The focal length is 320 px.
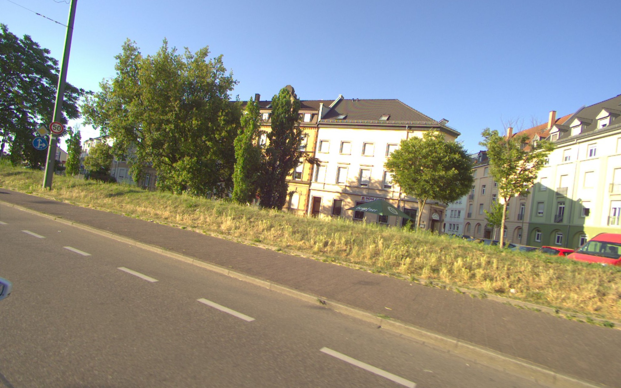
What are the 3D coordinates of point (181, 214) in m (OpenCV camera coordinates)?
(-5.09, 0.43, 12.44)

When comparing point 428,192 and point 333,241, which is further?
point 428,192

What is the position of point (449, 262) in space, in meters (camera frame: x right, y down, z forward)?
(3.52, 1.46, 8.16)

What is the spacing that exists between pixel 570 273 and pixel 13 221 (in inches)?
562

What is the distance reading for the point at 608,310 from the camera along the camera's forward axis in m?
6.23

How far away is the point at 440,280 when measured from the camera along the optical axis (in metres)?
7.45

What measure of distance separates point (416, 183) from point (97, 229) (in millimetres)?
17647

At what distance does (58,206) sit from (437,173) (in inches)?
735

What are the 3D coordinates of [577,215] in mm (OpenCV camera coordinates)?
(30720, 1382, 36980)

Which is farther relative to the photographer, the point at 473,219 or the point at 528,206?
the point at 473,219

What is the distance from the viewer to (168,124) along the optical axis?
22.0 metres

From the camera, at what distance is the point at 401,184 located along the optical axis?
2291 cm

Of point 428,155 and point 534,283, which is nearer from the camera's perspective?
point 534,283

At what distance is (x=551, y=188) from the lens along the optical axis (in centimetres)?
4126

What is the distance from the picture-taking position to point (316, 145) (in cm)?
3773

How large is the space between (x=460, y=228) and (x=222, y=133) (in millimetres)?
55196

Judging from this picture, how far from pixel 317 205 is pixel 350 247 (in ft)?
94.1

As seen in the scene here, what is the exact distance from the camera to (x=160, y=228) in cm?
1037

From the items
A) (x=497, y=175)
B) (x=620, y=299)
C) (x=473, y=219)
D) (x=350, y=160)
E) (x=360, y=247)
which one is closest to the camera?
(x=620, y=299)

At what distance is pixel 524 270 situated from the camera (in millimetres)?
7635

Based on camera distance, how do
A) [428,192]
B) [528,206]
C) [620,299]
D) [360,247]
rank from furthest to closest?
[528,206] > [428,192] > [360,247] > [620,299]

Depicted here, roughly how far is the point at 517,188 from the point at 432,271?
7646 mm

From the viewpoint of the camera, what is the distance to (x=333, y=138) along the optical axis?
1454 inches
